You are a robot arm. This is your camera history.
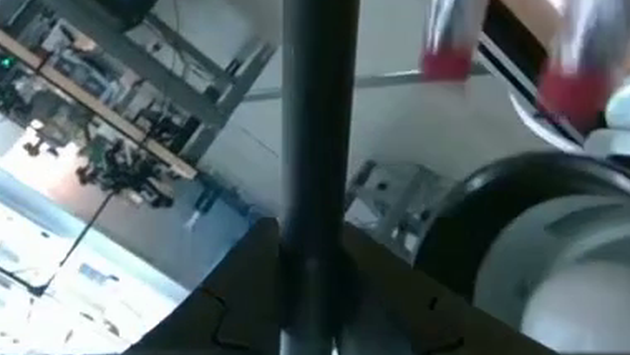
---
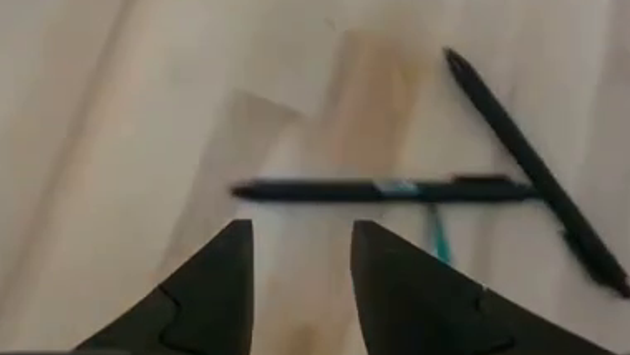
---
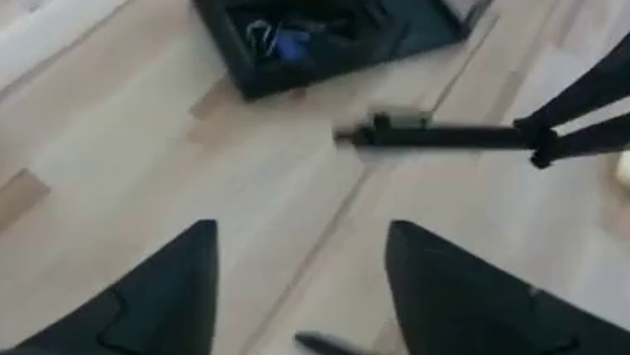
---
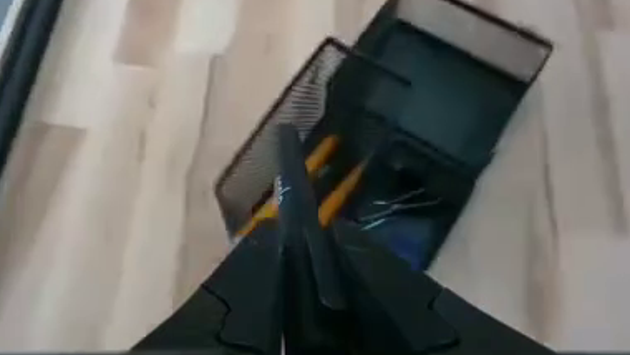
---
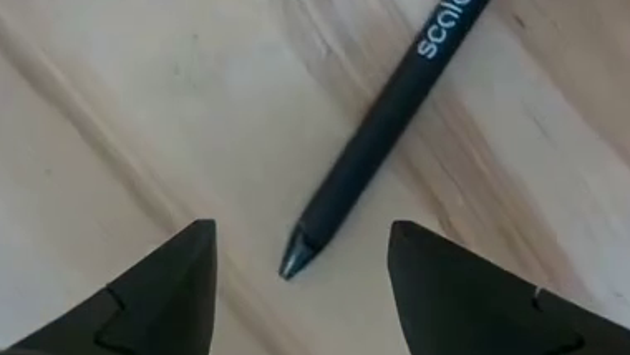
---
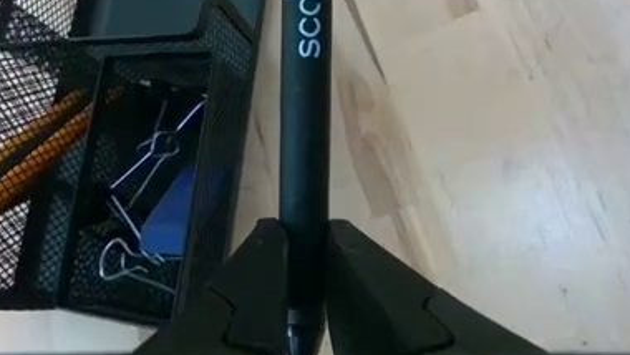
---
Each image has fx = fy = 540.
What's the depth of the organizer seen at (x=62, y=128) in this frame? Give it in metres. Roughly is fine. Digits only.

0.2

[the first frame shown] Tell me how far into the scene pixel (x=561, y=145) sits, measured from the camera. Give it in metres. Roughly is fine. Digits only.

0.3

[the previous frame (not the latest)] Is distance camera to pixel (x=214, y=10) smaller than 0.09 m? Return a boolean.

False

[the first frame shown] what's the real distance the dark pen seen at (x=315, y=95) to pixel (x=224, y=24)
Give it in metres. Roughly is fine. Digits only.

2.9

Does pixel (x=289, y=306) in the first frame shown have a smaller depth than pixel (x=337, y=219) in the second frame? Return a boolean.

True

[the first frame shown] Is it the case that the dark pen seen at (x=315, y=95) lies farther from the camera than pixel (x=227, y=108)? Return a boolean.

False

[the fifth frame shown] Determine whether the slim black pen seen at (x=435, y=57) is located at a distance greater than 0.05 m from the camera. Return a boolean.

True

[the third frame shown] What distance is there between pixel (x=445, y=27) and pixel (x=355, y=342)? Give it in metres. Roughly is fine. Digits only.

0.3

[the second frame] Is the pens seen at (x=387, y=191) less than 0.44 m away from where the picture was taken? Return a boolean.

True

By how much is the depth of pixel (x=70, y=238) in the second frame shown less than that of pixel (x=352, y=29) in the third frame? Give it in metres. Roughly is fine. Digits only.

0.2

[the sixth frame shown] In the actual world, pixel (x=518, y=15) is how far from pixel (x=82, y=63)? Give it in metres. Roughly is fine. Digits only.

0.2

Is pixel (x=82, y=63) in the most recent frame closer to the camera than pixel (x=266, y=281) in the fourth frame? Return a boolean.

False

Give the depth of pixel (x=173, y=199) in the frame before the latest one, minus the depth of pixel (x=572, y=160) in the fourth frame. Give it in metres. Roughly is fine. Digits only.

-0.2

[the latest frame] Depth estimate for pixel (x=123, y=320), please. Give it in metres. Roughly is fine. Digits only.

0.2

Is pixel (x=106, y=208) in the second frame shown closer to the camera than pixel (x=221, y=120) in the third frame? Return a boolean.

True

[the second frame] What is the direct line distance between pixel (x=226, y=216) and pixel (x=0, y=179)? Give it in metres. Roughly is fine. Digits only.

0.1

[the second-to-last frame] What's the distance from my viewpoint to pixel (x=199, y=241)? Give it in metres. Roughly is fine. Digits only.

0.1

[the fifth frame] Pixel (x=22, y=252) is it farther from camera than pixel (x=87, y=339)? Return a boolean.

True

